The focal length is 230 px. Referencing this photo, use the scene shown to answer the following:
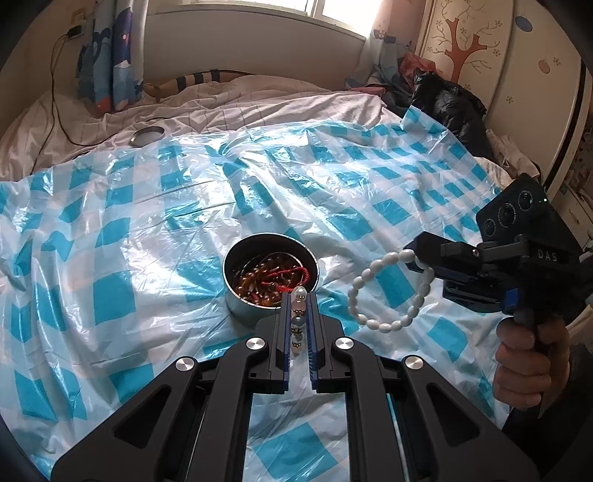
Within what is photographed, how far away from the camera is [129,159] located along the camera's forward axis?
0.37 meters

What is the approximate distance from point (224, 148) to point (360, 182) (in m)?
0.31

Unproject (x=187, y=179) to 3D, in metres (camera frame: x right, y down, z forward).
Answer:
(-0.189, -0.109, 0.361)

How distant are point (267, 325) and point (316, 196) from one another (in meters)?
0.30

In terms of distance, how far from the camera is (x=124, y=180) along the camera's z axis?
13.11 inches

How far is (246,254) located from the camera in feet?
0.81

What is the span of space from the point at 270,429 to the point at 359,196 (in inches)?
14.67

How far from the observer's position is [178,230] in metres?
0.28

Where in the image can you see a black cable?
(59, 111)

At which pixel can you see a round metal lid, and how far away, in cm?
(148, 135), 46.5 cm

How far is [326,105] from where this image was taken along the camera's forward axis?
0.70 metres

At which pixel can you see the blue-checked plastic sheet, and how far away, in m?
[148,223], 0.271 m

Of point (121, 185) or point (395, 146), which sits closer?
point (121, 185)

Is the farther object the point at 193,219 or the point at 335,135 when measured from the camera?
the point at 335,135

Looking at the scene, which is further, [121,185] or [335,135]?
[335,135]

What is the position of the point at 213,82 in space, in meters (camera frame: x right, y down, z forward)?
(-0.320, -0.631, 0.703)

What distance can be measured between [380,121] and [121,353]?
95.9 cm

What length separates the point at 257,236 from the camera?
0.25m

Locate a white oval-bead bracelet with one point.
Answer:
[386,293]

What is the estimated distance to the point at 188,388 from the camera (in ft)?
0.18

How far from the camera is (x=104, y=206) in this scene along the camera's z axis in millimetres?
282

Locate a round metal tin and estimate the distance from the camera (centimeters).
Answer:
(270, 274), 23.8 centimeters
